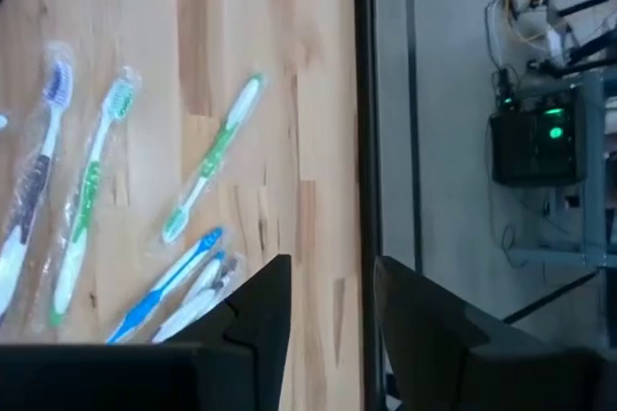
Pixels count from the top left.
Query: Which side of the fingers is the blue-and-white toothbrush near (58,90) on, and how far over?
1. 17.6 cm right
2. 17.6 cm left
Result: 2.
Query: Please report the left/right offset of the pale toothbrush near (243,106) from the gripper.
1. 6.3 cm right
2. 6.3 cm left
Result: 2.
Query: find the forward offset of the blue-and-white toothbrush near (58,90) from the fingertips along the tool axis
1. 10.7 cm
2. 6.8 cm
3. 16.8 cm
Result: 3.
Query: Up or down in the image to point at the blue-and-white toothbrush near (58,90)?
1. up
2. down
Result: 1.
